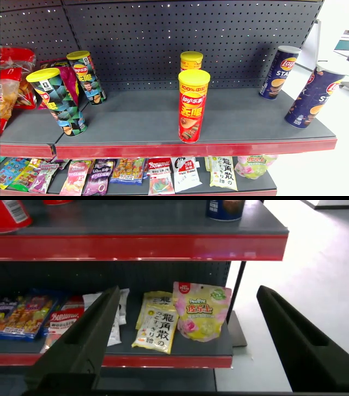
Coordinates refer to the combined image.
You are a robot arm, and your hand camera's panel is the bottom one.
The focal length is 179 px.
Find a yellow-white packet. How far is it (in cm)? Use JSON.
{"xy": [157, 322], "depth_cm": 64.1}
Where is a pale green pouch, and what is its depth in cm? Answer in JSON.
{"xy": [202, 311], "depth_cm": 54.7}
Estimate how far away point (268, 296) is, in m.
0.112
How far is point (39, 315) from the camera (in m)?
0.674
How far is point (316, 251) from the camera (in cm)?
181.7
